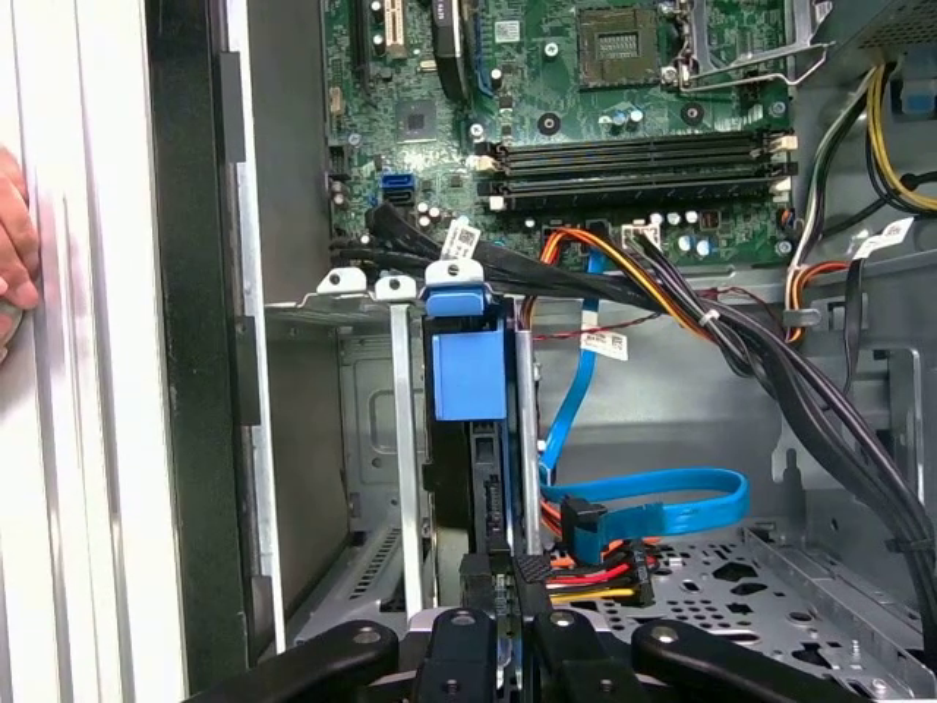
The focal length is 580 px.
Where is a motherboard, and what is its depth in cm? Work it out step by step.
Position in the image: (524, 117)
Edge pixels: (330, 133), (789, 133)
Apparent size = 789 - 330 = 459 px
Physical size ~ 24.0 cm
Distance from the camera = focal length * physical size / apparent size = 580 * 24.0 / 459 = 30.3 cm
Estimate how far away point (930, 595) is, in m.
0.186
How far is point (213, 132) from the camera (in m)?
0.162
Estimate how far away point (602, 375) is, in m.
0.329
